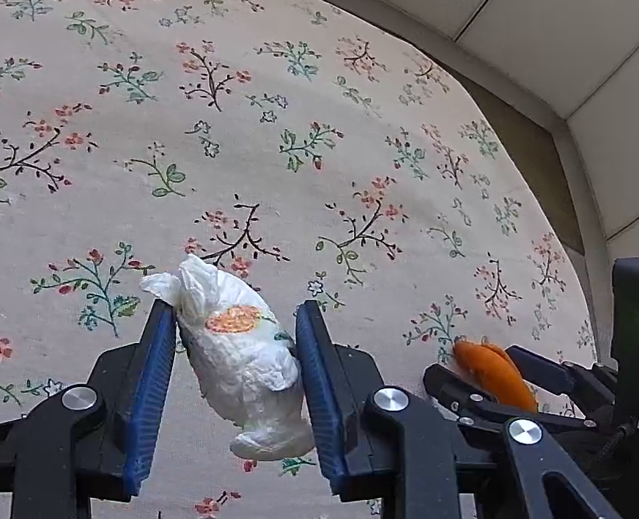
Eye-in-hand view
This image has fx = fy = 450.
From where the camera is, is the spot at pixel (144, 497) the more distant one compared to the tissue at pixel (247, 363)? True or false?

true

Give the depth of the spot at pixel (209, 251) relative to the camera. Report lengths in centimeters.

Estimated at 22.4 cm.

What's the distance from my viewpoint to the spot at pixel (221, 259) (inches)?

Roughly 8.9 in.

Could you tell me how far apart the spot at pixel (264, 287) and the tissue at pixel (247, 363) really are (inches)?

roughly 5.2 in

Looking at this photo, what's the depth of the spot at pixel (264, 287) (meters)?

0.231 m.

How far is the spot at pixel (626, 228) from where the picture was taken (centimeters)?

Somewhere near 79.6 cm.

